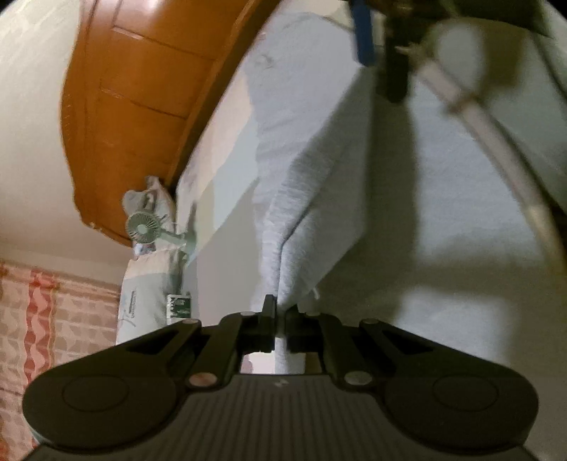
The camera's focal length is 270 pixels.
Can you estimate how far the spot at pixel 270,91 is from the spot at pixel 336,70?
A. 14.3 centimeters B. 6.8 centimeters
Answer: A
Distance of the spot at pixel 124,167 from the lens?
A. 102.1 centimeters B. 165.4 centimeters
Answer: A
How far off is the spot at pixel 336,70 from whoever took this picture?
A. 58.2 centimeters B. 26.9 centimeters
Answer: B
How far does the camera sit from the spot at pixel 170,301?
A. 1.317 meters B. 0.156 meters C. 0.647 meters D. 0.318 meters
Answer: C
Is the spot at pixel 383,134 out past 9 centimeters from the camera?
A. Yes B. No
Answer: A
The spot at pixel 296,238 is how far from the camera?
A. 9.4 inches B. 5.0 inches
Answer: B
